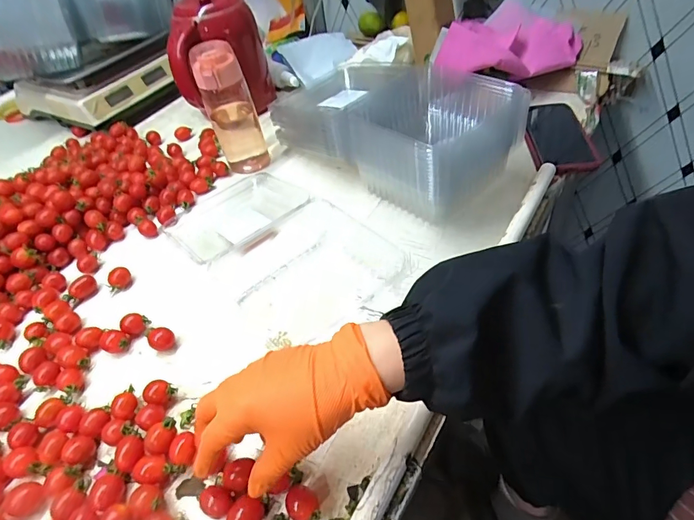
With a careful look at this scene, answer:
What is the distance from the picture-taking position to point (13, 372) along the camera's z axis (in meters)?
0.454

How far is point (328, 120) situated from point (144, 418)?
409mm

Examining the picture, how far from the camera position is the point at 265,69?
836 mm

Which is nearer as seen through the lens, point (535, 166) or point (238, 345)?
point (238, 345)

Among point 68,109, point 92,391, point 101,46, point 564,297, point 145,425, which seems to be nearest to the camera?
point 564,297

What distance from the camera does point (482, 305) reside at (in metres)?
0.259

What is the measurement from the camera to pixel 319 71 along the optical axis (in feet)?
2.994

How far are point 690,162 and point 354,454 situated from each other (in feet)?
2.542

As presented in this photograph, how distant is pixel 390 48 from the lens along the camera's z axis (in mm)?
752

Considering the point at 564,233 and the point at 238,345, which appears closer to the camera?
the point at 238,345

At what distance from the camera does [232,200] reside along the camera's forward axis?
0.633 m

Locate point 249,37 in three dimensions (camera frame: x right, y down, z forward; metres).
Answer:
(-0.178, -0.407, 0.778)

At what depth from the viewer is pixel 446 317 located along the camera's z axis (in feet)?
0.865

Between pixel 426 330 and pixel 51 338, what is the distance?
42.7 centimetres

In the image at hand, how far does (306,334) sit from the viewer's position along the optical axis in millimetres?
450

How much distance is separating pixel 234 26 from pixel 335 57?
0.753 feet

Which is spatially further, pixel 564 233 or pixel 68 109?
pixel 564 233

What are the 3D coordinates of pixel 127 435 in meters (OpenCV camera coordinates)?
(-0.197, 0.157, 0.380)

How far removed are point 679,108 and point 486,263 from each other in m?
0.652

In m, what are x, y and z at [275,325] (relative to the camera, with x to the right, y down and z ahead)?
(-0.078, 0.072, 0.465)

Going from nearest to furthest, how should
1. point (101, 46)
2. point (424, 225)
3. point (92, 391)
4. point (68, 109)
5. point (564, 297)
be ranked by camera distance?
1. point (564, 297)
2. point (92, 391)
3. point (424, 225)
4. point (68, 109)
5. point (101, 46)

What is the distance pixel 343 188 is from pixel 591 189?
21.59 inches

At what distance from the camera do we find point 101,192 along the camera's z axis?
61.6 centimetres
